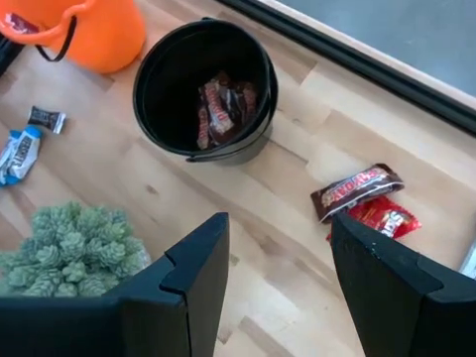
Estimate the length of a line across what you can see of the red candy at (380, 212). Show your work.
True size ≈ 6.0 cm
Edges: (361, 203), (414, 229)
Apparent size = √((414 − 361)² + (229 − 203)²) = 59 px
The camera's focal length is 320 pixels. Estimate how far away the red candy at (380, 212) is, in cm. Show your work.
Distance from the camera = focal length × true size ÷ apparent size = 320 × 6.0 ÷ 59 = 32.5 cm
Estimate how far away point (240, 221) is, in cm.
39.8
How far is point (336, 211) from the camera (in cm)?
35.6
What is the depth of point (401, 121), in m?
0.38
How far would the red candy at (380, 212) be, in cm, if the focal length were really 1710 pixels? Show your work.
Distance from the camera = focal length × true size ÷ apparent size = 1710 × 6.0 ÷ 59 = 173.9 cm
